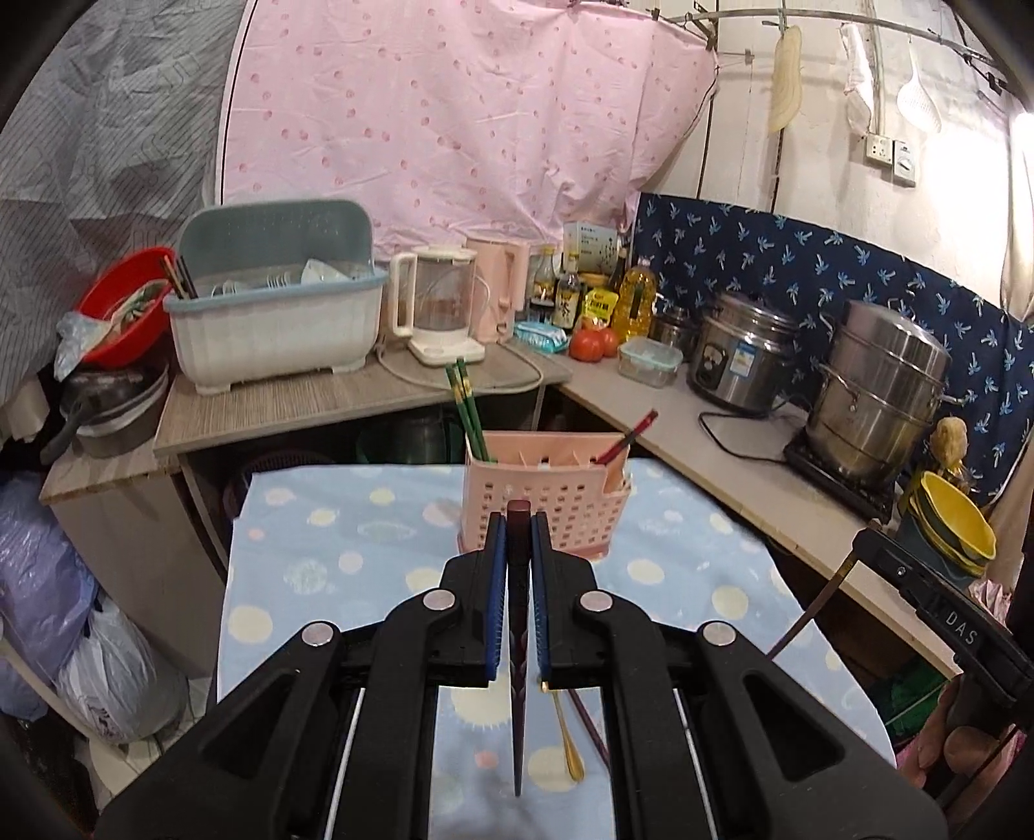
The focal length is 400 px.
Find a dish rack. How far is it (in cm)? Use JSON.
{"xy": [550, 470], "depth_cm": 37.4}
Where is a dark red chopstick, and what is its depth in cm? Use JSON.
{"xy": [626, 441], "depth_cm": 36.7}
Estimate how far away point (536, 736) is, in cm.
25.9
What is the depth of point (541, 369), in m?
0.82
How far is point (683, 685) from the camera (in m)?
0.06
